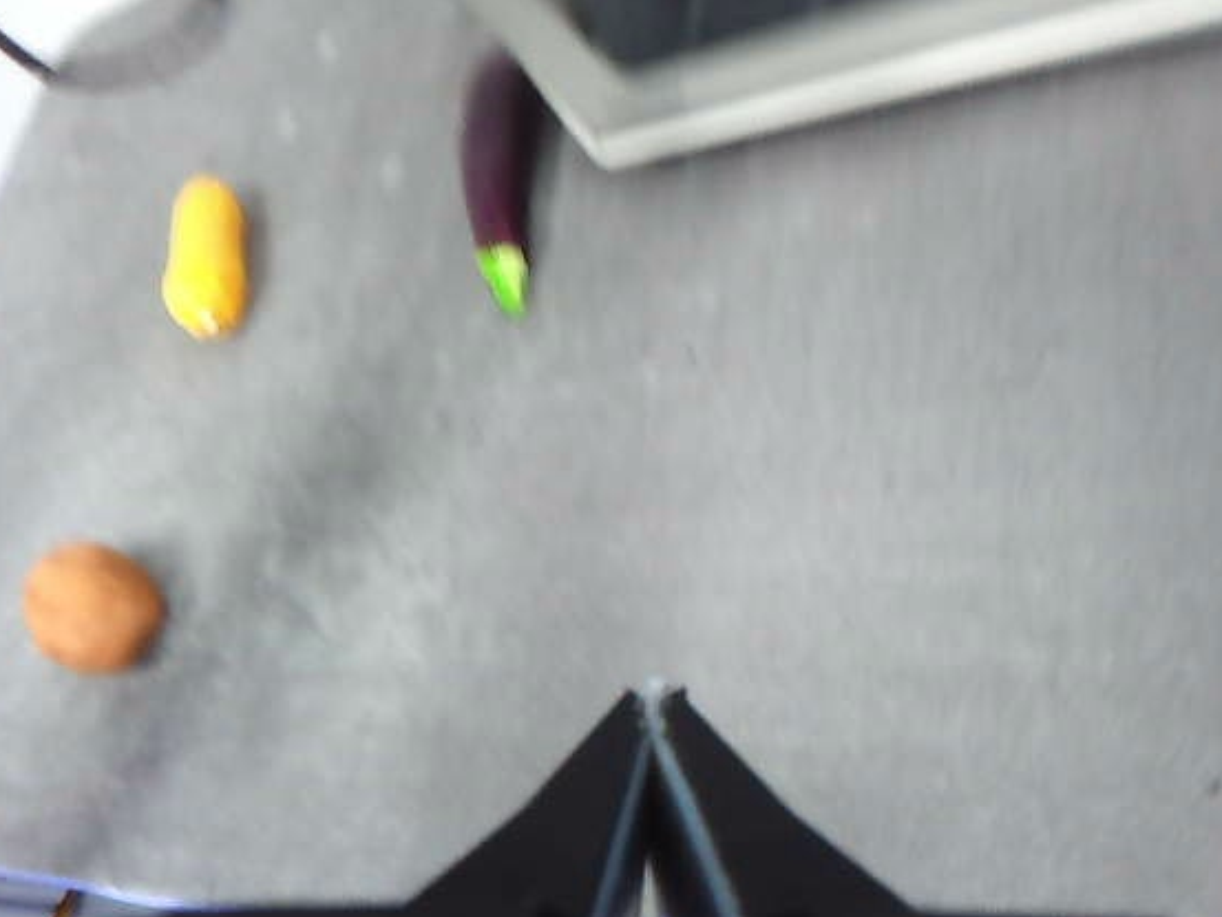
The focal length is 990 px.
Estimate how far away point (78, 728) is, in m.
0.553
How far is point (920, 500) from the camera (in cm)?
37.2
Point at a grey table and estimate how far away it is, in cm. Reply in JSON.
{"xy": [931, 436], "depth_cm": 38.1}
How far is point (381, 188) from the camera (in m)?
0.622
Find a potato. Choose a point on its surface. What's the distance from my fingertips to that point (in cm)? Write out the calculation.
Where the fingertips would meet: pixel (659, 712), depth ≈ 13.4 cm
Potato: pixel (93, 604), depth ≈ 51.5 cm
Forward = object depth - fingertip depth = 51.5 - 13.4 = 38.1 cm
Right of the fingertips ≈ -29.1 cm
Down from the fingertips ≈ 1.7 cm
Distance = √(forward² + right² + down²) = √(38.1² + (-29.1)² + 1.7²) = 48.0 cm
